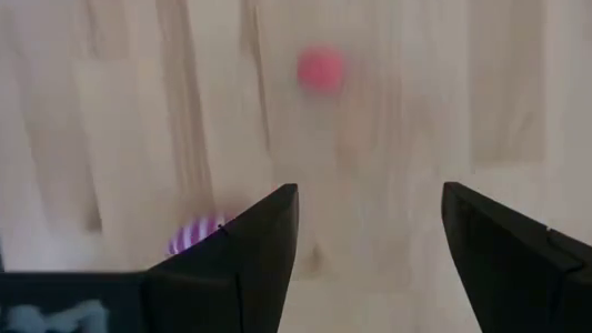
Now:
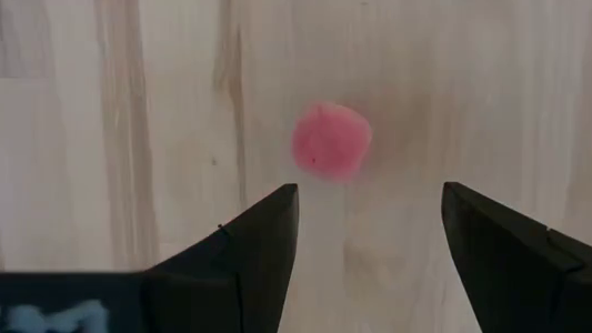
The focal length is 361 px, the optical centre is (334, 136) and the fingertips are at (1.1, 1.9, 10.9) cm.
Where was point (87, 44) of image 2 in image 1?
[152, 28]
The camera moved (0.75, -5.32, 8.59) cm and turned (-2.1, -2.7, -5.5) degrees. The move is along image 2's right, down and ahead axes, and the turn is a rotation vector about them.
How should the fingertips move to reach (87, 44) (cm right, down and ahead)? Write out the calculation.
In image 1: (152, 28)
Lens distortion: small
With the camera's turn undone = (152, 28) rotated by (2.1, 2.7, 5.5) degrees = (182, 0)
Disparity in x = 182 - 87 = 95 px
Pixels from centre = 182 - 334 = -152 px
Depth = (focal length * move right - pixels from centre * move ahead) / disparity = (361 * 0.75 - (-152) * 8.59) / 95 = (270.75 - (-1305.68)) / 95 = 1576.43 / 95 = 16.6 cm
Right of the camera ~ -11.6 cm
Down from the camera ~ -4.3 cm
Offset = (right, down, depth) - fingertips = (-11.6, -4.3, 16.6) - (1.1, 1.9, 10.9) = (-12.7, -6.2, 5.7) cm
Is that point where the fingertips would close? no
